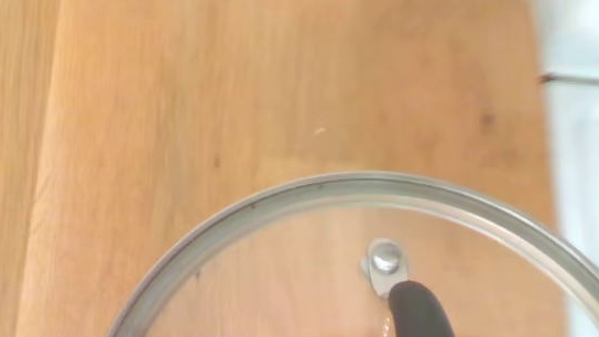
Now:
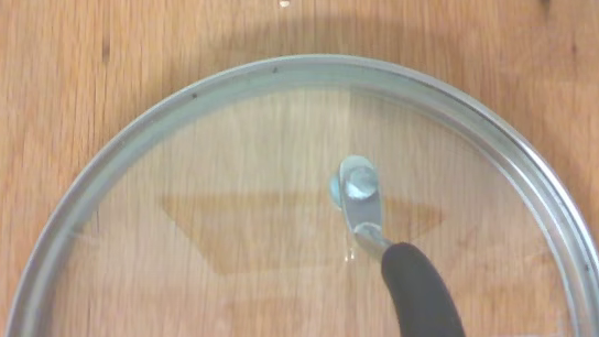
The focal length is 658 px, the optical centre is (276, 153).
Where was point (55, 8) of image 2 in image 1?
[189, 140]
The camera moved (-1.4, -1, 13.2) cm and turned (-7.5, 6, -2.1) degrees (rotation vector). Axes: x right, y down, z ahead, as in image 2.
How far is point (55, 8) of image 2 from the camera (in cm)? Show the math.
Match in image 1: (189, 140)
Lens distortion: small
Corrected for the turn = (189, 140) rotated by (7.5, -6, 2.1) degrees = (118, 47)
Shift in x = 118 - 55 = 63 px
Pixels from centre = 118 - 276 = -158 px
Depth = (focal length * move right - pixels from centre * move ahead) / shift = (658 * (-1.4) - (-158) * 13.2) / 63 = (-921.2 - (-2085.6)) / 63 = 1164.4 / 63 = 18.5 cm
